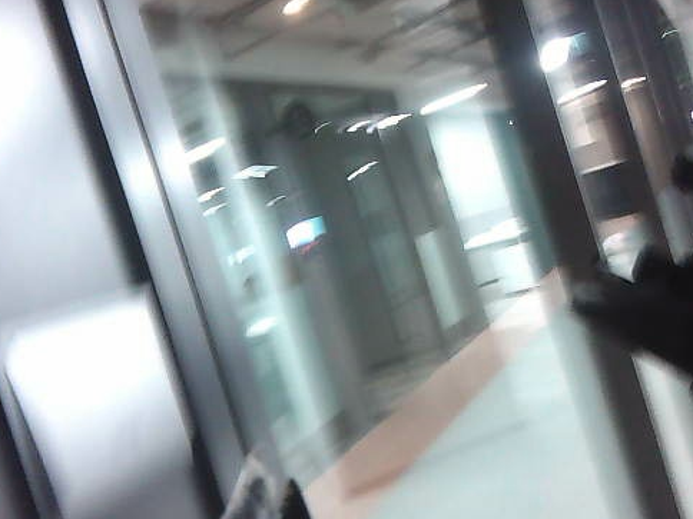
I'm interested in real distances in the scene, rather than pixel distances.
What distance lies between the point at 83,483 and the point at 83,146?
0.169 metres

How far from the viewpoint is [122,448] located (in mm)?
317

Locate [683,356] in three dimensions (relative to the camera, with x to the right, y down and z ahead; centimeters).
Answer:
(18.9, 5.4, 37.1)

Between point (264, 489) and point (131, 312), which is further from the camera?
point (131, 312)

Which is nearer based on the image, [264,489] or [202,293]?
[264,489]

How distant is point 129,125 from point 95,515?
0.667ft

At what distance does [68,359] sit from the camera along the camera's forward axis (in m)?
0.305

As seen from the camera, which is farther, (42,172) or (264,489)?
(42,172)

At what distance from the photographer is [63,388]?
0.983 ft

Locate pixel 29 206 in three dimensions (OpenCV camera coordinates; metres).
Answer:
(-0.151, -0.025, 0.308)

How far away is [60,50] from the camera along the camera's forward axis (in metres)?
0.343

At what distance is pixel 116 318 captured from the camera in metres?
0.331

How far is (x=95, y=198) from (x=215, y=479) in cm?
16.6

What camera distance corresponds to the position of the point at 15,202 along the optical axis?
11.91 inches

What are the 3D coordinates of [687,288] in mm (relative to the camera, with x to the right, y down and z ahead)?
(195, 16, 378)

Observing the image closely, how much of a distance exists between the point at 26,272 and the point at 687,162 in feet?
1.193

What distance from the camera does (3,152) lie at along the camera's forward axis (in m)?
0.304

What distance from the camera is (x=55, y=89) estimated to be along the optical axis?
0.335m

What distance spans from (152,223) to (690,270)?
1.022 ft

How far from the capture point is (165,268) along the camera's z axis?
1.188ft

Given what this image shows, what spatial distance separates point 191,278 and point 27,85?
13.1 centimetres
